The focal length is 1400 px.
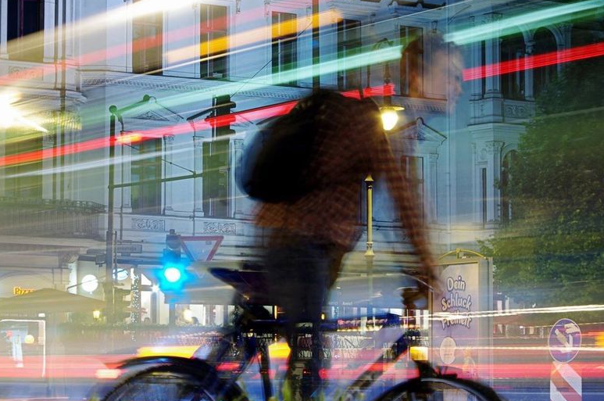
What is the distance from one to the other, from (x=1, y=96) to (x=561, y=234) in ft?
58.4

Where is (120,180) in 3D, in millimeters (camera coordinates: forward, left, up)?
(45642, 5926, 661)

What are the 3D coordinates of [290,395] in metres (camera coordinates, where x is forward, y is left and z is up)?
(6.43, 0.05, -0.89)

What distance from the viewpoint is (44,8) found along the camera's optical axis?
145ft

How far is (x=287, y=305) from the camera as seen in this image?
656cm

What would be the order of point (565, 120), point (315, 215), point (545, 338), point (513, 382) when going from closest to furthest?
1. point (315, 215)
2. point (513, 382)
3. point (545, 338)
4. point (565, 120)

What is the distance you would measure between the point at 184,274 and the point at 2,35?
2839cm

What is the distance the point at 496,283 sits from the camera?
46442 mm

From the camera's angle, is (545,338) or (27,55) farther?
(27,55)

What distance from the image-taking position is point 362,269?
36533 millimetres

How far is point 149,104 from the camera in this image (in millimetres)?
46367

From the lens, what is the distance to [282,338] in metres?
6.55

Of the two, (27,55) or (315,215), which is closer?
(315,215)

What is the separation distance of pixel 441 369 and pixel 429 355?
0.30 m

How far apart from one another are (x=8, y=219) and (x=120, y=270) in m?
4.56

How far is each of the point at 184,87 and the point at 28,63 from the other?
588 centimetres

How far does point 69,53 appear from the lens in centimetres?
4489

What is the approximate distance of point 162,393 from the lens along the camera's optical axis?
6457mm

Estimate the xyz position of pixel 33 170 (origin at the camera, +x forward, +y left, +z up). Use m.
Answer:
(44.33, 8.56, 0.96)

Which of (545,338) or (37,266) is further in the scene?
(37,266)

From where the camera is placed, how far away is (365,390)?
6.75 metres

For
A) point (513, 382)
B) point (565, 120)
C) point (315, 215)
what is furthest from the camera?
point (565, 120)

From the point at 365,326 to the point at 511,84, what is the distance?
157ft
